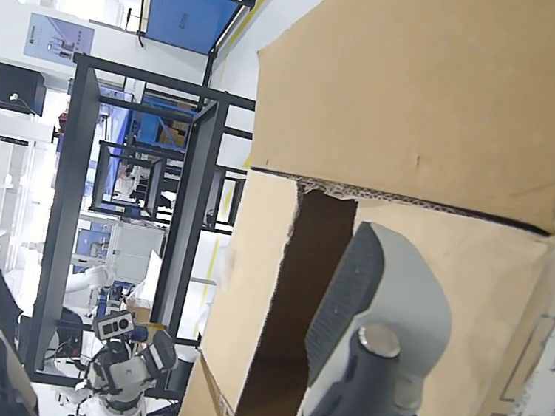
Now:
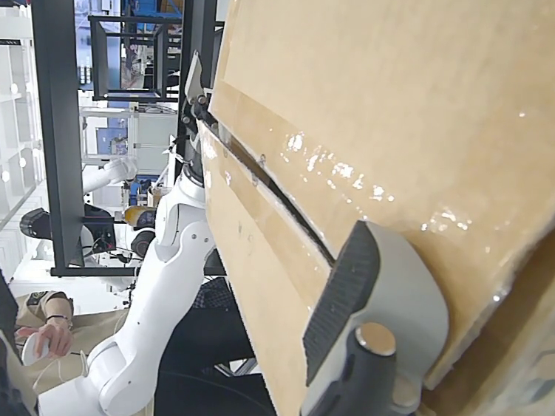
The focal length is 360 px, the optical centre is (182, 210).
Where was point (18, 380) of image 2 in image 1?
on the gripper
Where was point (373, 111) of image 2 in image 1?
hidden
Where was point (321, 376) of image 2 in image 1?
on the gripper
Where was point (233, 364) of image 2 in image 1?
out of view
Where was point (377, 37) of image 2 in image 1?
hidden
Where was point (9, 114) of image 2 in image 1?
out of view
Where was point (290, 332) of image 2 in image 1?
out of view
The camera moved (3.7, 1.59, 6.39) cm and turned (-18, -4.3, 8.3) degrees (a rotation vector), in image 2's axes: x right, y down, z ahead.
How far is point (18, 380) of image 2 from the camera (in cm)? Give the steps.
Match in image 1: it moves with the camera, so can't triangulate
Depth ≈ 7.7 cm
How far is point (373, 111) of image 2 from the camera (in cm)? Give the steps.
Match in image 1: hidden, so can't triangulate
Depth ≈ 11.4 cm
